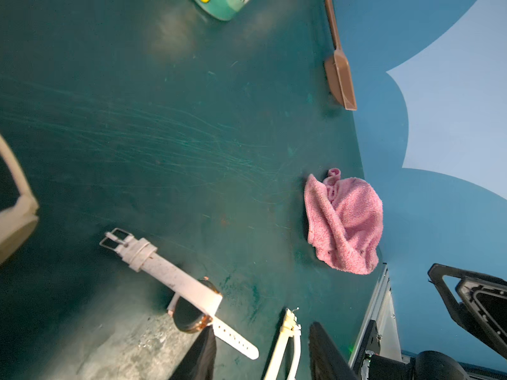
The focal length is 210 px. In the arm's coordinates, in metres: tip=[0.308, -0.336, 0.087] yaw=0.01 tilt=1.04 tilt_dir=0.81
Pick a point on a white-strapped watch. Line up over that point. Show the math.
White-strapped watch: at (176, 279)
Where the gripper would land: (211, 312)
Error right in the image ~ -0.017 m
Error up in the image ~ 0.017 m
Image right, in the arm's axes = (cos(yaw), sin(yaw)) = (cos(0.01), sin(0.01)) = (1.000, 0.010)
Image up, in the arm's axes = (-sin(yaw), cos(yaw)) = (-0.010, 1.000)
Move = error right * image right + error up * image up = -0.017 * (1.000, 0.010) + 0.017 * (-0.010, 1.000) = (-0.017, 0.017) m
New position = tip + move = (0.308, -0.336) + (-0.017, 0.017) = (0.291, -0.319) m
Distance to move = sqrt((-0.017)**2 + 0.017**2) = 0.024 m
Lined up already (within 0.02 m)? 0.024 >= 0.02, so no
